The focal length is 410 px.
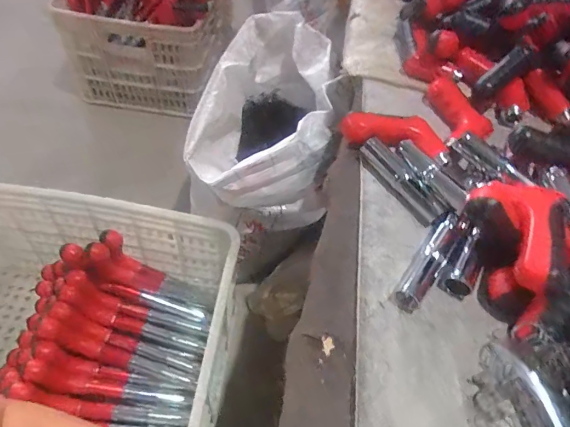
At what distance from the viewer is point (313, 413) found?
35.6 cm

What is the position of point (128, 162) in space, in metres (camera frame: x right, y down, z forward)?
(-0.602, -0.195, 1.593)

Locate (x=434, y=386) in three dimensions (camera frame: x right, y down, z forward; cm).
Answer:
(13.5, 15.7, 37.5)

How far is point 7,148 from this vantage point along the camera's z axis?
1.571 m

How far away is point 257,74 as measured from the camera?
36.17 inches

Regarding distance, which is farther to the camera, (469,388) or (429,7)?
(429,7)

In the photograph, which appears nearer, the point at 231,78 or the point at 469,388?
the point at 469,388

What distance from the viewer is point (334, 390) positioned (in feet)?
1.196

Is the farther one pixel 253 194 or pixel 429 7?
pixel 253 194

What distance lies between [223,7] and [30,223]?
0.824 metres

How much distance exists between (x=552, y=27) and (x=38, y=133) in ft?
5.333

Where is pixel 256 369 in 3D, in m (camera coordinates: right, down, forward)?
(-0.068, 0.370, 0.979)

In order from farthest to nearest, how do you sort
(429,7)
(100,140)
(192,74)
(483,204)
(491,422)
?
(100,140), (192,74), (429,7), (483,204), (491,422)

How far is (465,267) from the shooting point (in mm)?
427

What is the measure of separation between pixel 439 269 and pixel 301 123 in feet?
1.258

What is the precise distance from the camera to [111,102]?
1382mm

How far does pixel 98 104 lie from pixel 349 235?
1258 mm

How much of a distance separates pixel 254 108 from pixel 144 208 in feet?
1.474

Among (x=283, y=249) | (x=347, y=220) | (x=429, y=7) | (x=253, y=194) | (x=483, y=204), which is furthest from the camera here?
(x=283, y=249)

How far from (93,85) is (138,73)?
0.207 meters

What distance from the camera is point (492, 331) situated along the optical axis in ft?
1.324

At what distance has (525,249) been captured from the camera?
15.46 inches

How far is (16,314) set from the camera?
93.4 centimetres
